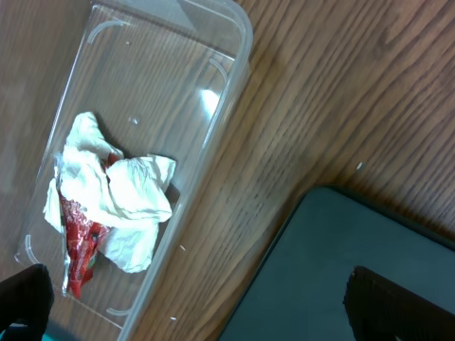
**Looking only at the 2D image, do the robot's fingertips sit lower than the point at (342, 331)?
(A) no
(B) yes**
A

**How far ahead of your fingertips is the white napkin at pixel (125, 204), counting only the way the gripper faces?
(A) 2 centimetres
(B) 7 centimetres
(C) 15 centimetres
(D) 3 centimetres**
C

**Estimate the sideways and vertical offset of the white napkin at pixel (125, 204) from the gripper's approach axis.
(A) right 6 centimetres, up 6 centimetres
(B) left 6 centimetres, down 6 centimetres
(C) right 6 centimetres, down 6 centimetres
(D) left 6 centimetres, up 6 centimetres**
B

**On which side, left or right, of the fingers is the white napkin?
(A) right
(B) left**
B

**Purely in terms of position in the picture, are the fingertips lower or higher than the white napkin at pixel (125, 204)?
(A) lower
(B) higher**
A

